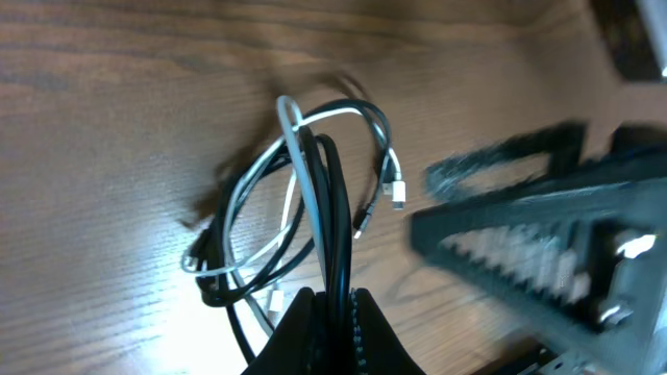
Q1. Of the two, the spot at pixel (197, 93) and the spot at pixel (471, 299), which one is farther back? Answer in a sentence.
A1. The spot at pixel (471, 299), it's more distant.

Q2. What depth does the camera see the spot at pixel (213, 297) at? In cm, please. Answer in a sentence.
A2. Its depth is about 24.0 cm.

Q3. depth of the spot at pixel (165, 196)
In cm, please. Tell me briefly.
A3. Maybe 23.5 cm.

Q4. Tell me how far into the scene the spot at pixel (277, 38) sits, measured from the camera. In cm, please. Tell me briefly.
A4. About 24.6 cm from the camera.

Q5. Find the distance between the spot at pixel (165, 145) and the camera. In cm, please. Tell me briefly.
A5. Maybe 22.9 cm.

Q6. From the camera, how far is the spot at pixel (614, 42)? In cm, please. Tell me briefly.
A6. Somewhere near 40.7 cm.

